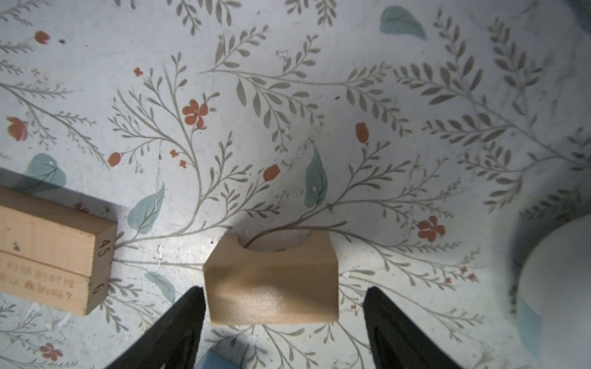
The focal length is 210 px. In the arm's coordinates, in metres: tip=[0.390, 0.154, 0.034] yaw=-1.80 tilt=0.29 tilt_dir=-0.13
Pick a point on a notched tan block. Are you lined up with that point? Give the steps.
Notched tan block: pixel (271, 281)
Where the gripper would land: (282, 298)
Gap right in the picture: about -0.005 m
Gap up in the picture: about 0.008 m
Picture right, in the arm's axes = (cos(yaw), sin(yaw)) = (cos(-1.80), sin(-1.80)) = (-0.227, -0.974)
Picture up, in the arm's axes = (-sin(yaw), cos(yaw)) = (0.974, -0.227)
Move = gap right * picture right + gap up * picture up = -0.005 * (-0.227, -0.974) + 0.008 * (0.974, -0.227) = (0.009, 0.003) m
New position = tip + move = (0.390, 0.154) + (0.009, 0.003) = (0.399, 0.157) m
Length of the move = sqrt(0.009^2 + 0.003^2) = 0.009 m
Lined up (within 0.02 m)? 0.009 < 0.02, so yes
